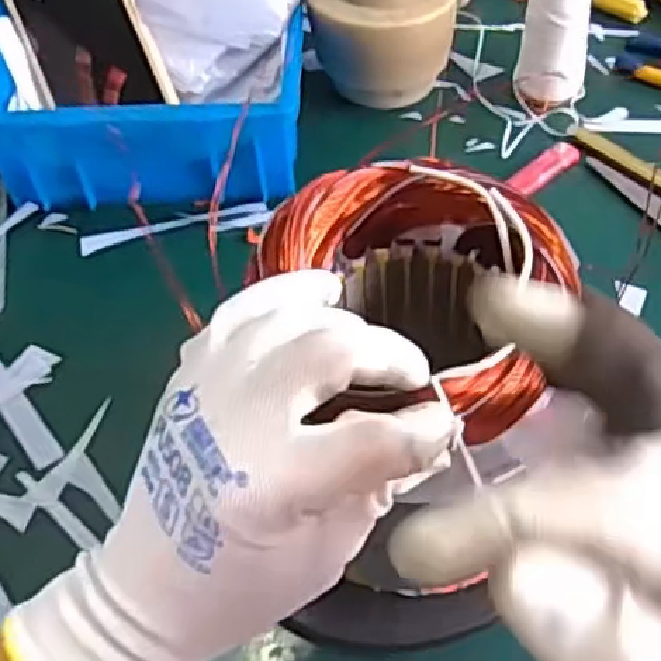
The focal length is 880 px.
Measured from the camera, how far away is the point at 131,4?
60.7cm

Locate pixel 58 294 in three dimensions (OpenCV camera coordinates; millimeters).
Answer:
(-165, -24, 583)

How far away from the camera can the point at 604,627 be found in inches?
7.60

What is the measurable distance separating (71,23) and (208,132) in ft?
0.47

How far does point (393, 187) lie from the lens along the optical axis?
14.46 inches

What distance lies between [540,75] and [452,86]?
0.07 metres

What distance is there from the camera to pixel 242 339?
1.002ft

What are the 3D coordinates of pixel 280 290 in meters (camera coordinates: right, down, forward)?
(-0.016, -0.015, 0.322)

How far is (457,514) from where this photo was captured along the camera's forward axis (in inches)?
7.90

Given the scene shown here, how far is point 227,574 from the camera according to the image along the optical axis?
278 millimetres

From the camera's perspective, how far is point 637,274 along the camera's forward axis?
555 mm

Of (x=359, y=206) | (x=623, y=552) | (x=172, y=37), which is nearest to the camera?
(x=623, y=552)

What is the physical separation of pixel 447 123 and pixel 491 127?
0.03 metres

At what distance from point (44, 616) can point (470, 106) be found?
0.50m

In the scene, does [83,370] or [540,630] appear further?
[83,370]

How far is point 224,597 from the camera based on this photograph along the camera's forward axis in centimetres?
28.0

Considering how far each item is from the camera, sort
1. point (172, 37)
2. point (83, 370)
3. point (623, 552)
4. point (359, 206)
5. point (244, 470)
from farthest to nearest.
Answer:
point (172, 37) > point (83, 370) > point (359, 206) > point (244, 470) > point (623, 552)

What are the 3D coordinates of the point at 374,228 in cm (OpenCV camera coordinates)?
(2.0, -4.5, 38.3)

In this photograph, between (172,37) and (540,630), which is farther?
(172,37)

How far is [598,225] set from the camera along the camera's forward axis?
1.925 ft

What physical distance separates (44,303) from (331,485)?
0.36 meters

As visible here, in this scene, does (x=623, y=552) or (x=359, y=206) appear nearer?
(x=623, y=552)

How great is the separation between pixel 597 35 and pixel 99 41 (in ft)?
1.32
